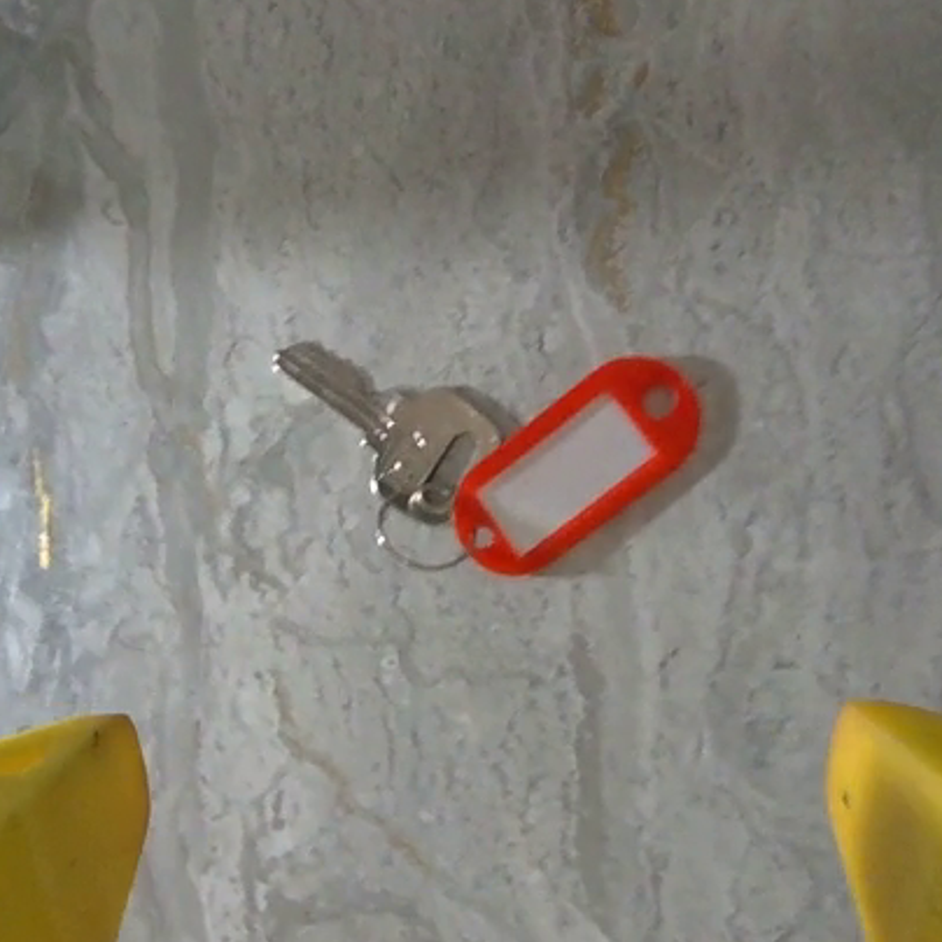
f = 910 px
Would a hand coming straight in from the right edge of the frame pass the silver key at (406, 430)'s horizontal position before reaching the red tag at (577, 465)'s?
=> No
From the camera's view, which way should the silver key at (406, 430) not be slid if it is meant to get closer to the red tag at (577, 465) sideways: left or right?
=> Left
